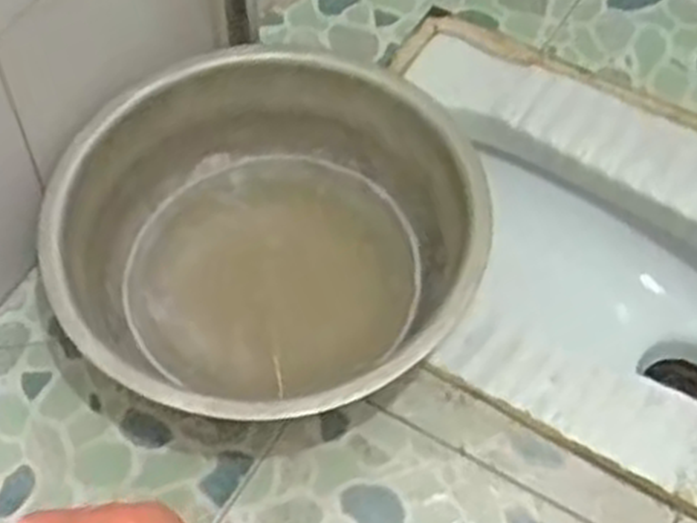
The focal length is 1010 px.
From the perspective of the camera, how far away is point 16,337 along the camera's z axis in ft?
2.824

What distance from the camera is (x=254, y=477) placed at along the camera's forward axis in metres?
0.809

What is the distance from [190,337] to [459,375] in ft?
0.776

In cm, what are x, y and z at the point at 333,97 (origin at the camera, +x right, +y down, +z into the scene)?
(-1.4, -14.6, 91.5)

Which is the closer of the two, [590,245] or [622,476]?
[622,476]

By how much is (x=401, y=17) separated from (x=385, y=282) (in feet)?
1.131

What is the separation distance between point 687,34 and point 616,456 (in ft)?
1.599

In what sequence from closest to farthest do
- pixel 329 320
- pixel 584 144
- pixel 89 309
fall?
pixel 89 309
pixel 329 320
pixel 584 144

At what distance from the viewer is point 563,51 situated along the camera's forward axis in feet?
3.593

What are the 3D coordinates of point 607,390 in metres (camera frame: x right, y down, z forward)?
(0.214, 0.109, 0.866)

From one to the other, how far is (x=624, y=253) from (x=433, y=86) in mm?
263

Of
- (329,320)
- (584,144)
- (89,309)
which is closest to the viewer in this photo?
(89,309)

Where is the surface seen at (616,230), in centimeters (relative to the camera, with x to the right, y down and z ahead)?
(26.6, -3.0, 105.0)

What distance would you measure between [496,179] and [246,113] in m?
0.295

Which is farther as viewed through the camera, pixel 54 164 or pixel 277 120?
pixel 277 120

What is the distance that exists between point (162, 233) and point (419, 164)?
0.781 feet

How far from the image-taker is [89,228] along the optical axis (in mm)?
840

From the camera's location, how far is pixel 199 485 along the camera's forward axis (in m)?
0.800

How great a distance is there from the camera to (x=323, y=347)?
890mm

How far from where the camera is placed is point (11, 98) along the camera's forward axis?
0.773 metres

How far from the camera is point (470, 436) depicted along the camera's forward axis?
832 mm

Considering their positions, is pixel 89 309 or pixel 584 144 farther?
pixel 584 144

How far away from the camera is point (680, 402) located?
0.875m
